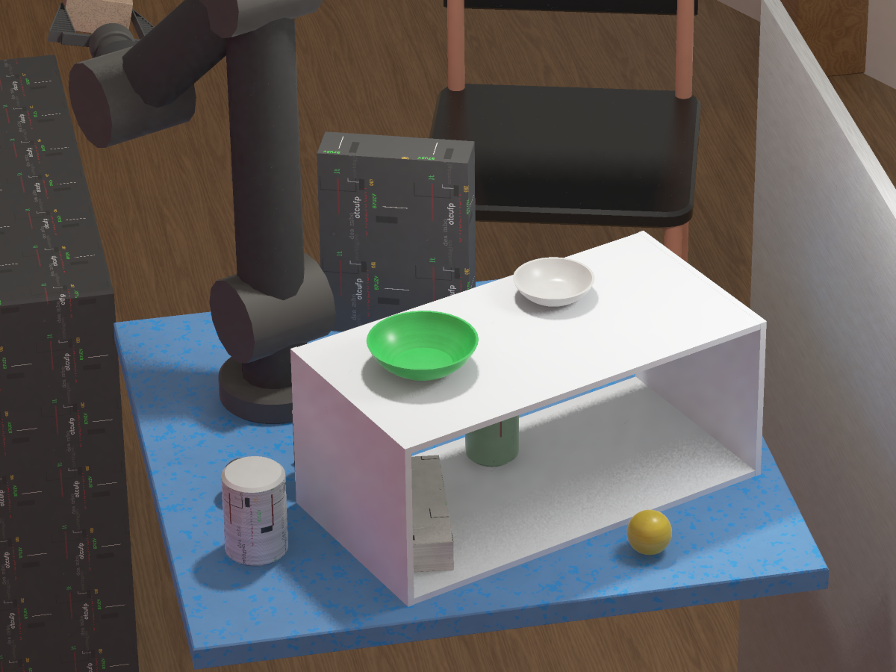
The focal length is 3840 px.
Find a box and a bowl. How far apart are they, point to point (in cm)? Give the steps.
Box: at (430, 517), depth ≈ 445.9 cm
Bowl: at (422, 344), depth ≈ 445.4 cm
Offset in the image plane ≈ 20.1 cm
Depth offset = 445.9 − 445.4 = 0.5 cm
Distance = √(offset in the image plane² + depth offset²) = √(20.1² + 0.5²) = 20.1 cm
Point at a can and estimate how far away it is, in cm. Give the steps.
Location: (254, 511)
Edge pixels: (252, 456), (257, 565)
Apparent size = √((257 − 252)² + (565 − 456)²) = 109 px
Real size ≈ 12.7 cm
Distance from the camera = focal length × real size / apparent size = 3840 × 12.7 / 109 = 447.4 cm
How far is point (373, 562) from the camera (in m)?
4.44
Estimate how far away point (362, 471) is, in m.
4.39
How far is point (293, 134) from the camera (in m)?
4.56
